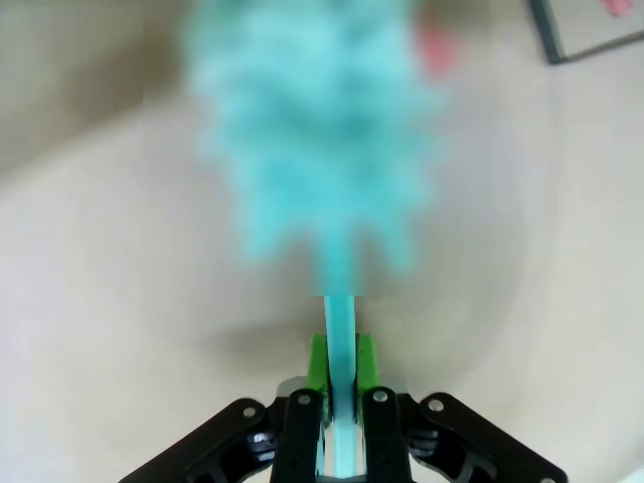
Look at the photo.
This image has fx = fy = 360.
**What's the distance from my viewpoint to point (189, 384)? No need to be exact.**
177 mm

**What's the distance from my viewpoint to point (67, 130)? No need to be exact.**
143 mm

**What's the distance from my viewpoint to point (270, 459)? No need to be exact.**
99 mm

**What's the distance from my viewpoint to point (369, 238)? No need to be exact.**
157 mm

**What's the distance from my viewpoint to point (351, 30)? No need to be exact.**
112 mm

**What's the distance from my viewpoint to point (547, 128)? No need to be exact.**
143 mm

**Does point (82, 22) lie beyond 60 mm of the camera? Yes or no?**
yes

